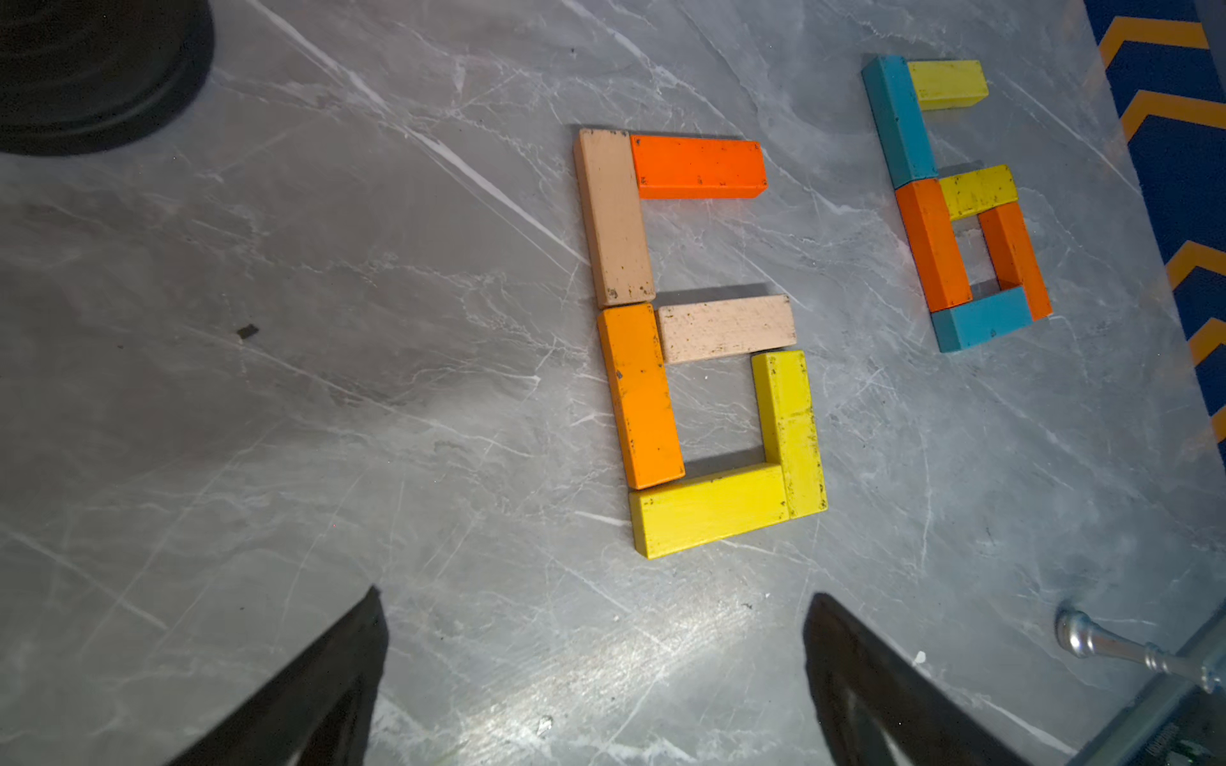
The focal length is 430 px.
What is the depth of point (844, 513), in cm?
27.1
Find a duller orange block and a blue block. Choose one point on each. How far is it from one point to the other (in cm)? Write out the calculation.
Duller orange block: at (921, 200), depth ≈ 31.0 cm
Blue block: at (887, 75), depth ≈ 31.5 cm
Difference across the image ≈ 9.1 cm
Depth difference = 31.5 - 31.0 = 0.5 cm
Total distance = √(difference across the image² + depth difference²) = √(9.1² + 0.5²) = 9.1 cm
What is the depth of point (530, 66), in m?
0.238
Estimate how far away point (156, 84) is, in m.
0.170
